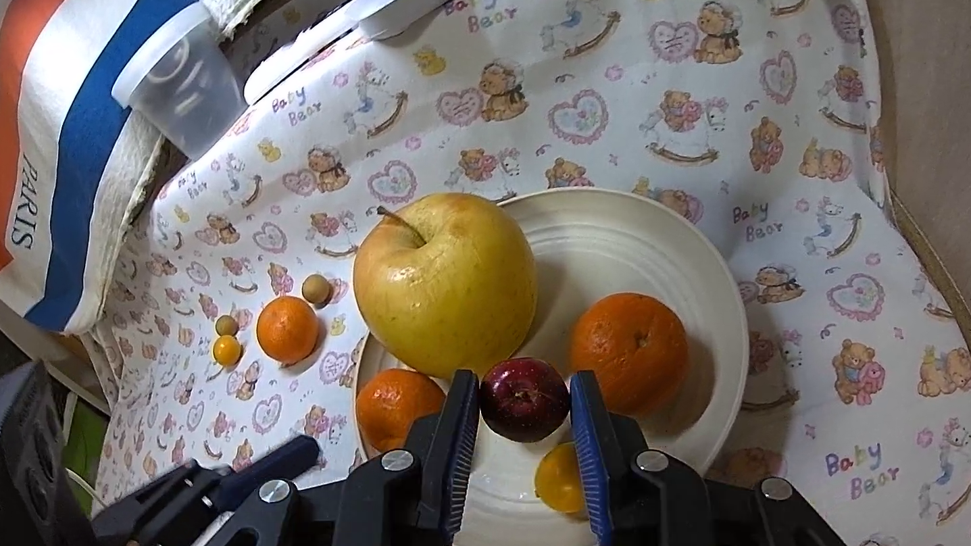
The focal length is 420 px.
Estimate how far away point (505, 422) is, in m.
0.114
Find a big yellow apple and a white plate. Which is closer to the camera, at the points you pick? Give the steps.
Big yellow apple: at (443, 274), depth ≈ 16.2 cm
White plate: at (597, 241), depth ≈ 22.2 cm
Compare the depths: 16.2 < 22.2
Answer: big yellow apple
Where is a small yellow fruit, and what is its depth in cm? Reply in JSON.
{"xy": [226, 348], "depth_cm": 29.3}
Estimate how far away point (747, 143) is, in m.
0.205
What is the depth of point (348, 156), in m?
0.252
